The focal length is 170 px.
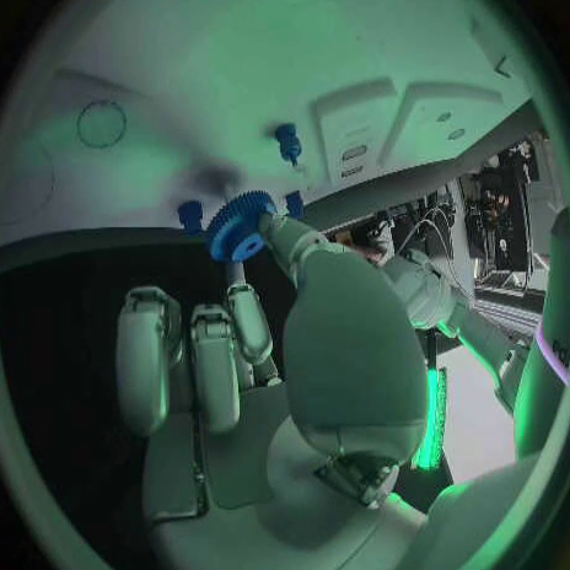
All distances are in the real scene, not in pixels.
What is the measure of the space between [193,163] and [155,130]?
1.42 inches

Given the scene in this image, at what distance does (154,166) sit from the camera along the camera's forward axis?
0.070 m

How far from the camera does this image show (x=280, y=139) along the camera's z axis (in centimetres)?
9.1

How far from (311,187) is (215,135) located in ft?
0.466

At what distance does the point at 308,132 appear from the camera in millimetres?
97

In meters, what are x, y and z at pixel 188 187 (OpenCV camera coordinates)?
(-0.073, -0.060, 0.107)

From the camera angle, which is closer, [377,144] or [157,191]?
[157,191]

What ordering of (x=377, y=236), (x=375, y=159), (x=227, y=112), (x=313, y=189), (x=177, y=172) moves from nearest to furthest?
1. (x=227, y=112)
2. (x=177, y=172)
3. (x=375, y=159)
4. (x=313, y=189)
5. (x=377, y=236)

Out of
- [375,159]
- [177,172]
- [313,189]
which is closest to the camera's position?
[177,172]

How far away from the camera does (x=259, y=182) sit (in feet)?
0.476

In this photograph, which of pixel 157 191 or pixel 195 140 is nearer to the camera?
pixel 195 140

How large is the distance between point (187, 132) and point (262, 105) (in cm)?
4.0

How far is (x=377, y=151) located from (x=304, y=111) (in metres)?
0.097

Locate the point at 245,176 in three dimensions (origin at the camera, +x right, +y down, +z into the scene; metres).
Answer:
(-0.033, -0.073, 0.126)

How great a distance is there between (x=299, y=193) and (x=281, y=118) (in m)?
0.120

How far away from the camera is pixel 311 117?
8.3 cm

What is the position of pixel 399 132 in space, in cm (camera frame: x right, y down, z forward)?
(9.5, -10.1, 9.6)

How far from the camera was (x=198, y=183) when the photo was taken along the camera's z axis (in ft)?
0.355

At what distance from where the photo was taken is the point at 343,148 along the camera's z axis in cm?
11.4

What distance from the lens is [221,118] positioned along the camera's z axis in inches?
2.55

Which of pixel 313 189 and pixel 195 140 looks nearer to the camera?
pixel 195 140

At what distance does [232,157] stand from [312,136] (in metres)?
0.058

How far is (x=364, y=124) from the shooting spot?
0.088 meters
